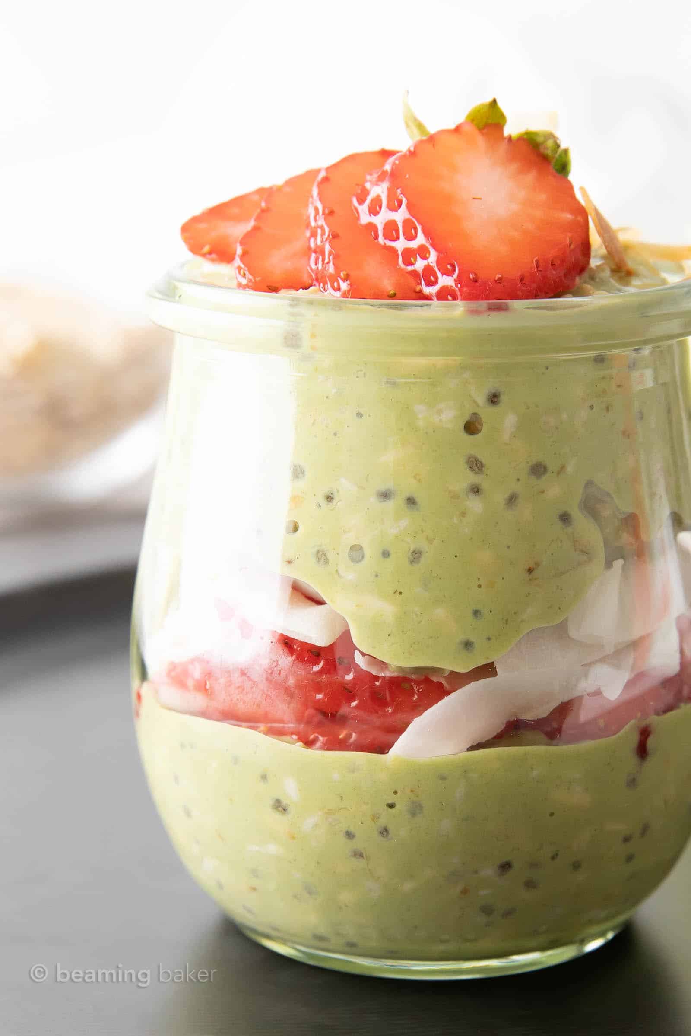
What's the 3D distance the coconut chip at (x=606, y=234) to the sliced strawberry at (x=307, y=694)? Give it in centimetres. Roughly 6.9 centimetres.
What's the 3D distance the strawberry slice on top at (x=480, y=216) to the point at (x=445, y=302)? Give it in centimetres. Roughly 1.5 centimetres.
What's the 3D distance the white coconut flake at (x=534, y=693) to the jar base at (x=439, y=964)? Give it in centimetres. Roughly 3.9 centimetres.
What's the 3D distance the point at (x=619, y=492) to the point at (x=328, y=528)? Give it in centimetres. Roughly 3.6 centimetres.
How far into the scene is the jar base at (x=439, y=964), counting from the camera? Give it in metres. I'd say 0.241 metres.
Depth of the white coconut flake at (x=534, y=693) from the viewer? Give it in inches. I'd estimate 9.0 inches.
